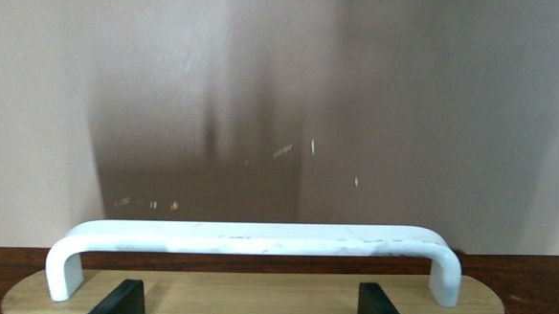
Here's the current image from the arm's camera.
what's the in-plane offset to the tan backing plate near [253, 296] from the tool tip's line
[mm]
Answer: 0 millimeters to the right, 9 millimeters down
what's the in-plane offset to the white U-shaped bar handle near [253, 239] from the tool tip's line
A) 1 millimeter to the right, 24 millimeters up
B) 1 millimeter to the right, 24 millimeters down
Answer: A)
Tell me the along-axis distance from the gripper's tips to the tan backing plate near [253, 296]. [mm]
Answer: 12 millimeters
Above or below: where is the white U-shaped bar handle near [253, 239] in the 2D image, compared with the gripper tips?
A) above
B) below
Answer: A)
